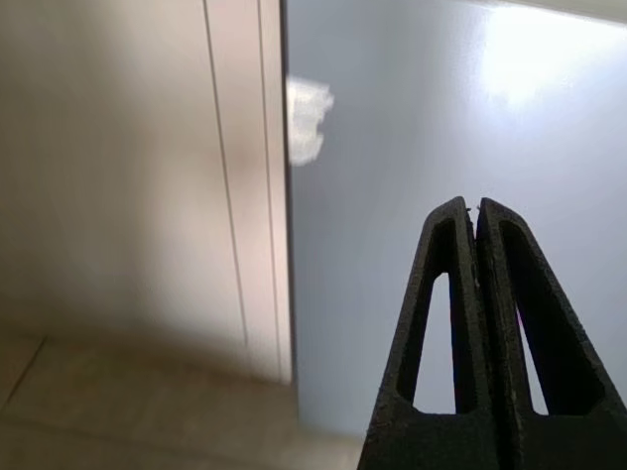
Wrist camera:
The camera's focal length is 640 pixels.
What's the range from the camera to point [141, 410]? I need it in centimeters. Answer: About 108.9 cm.
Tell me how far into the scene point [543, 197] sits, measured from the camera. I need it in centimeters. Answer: About 58.5 cm.
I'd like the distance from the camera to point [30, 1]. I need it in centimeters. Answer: About 65.6 cm.
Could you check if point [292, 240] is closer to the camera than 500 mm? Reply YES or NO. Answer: NO.
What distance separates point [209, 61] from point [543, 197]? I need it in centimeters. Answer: About 35.5 cm.
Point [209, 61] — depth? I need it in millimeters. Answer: About 666 mm.
